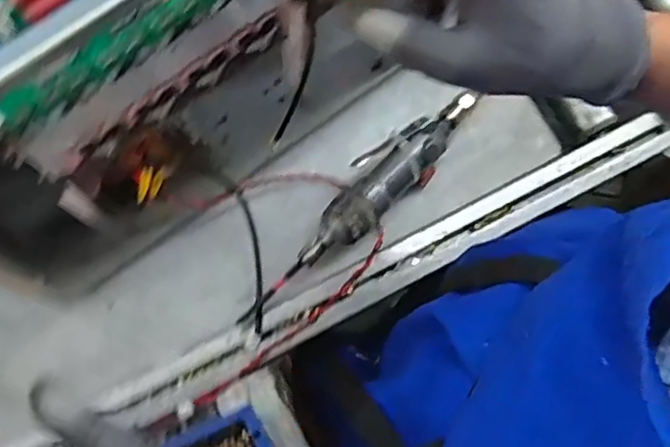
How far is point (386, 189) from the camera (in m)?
0.590
